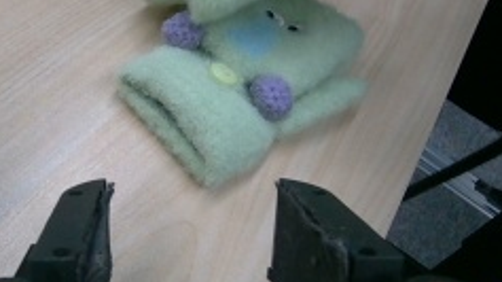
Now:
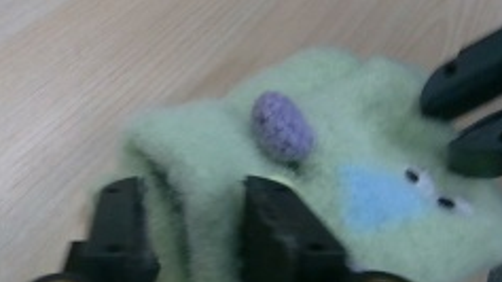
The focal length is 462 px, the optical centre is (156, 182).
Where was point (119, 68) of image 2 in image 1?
out of view
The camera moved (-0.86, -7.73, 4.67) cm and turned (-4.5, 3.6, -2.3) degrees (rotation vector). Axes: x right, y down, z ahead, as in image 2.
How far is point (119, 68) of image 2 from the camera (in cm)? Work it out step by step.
Match in image 1: out of view, so can't triangulate
Estimated depth ≈ 16.0 cm
